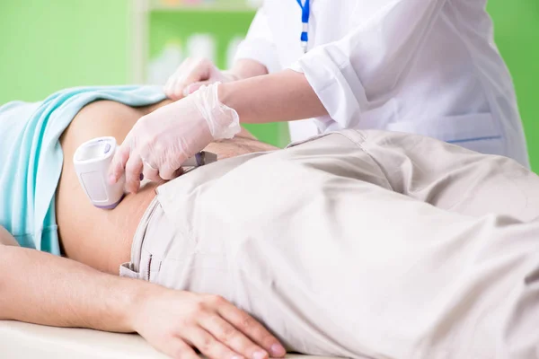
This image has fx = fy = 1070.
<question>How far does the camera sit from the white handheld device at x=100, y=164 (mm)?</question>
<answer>1300 mm</answer>
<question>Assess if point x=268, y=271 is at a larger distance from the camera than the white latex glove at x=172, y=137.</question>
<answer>No</answer>
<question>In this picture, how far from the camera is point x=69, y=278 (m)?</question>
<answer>1.249 m</answer>
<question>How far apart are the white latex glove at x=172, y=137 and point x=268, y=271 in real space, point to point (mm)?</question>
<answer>278 mm</answer>
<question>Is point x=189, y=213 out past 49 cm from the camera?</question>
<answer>Yes</answer>
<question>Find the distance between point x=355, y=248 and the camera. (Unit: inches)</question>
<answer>43.4 in</answer>
